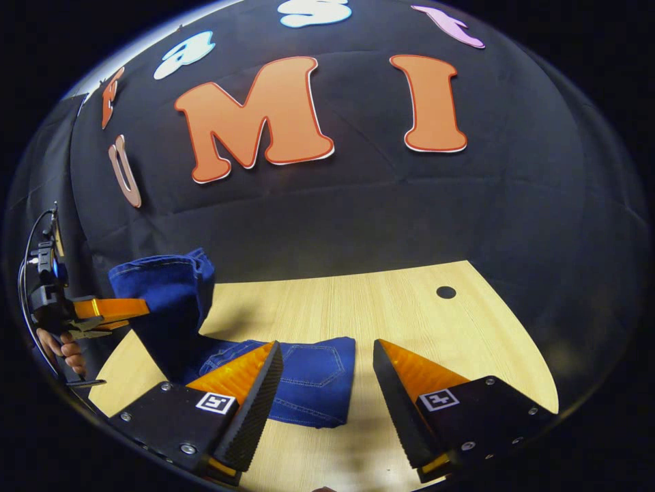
How far apart are point x=401, y=335 and the pale wooden counter seen at x=430, y=322 in real space, point to point? Give it in cm.
8.4 cm

How far apart are point x=168, y=167 and point x=482, y=266 in real space, point to point? Give it in cm.
107.7 cm

How far apart are point x=308, y=199 and point x=493, y=197 in real space, point to point? Give it in cm.
53.0 cm

How far apart are point x=365, y=95 and point x=200, y=398 in real space, point to point? Give it in cm.
55.4 cm

What is the depth value of the pale wooden counter seen at x=430, y=322? Give it in cm.
44.6 cm

Is point x=200, y=398 nearer to the point the photo was taken from than point x=308, y=199? Yes or no?
yes

Need to know if point x=482, y=266 is further from the camera than point x=168, y=167. Yes or no?
yes

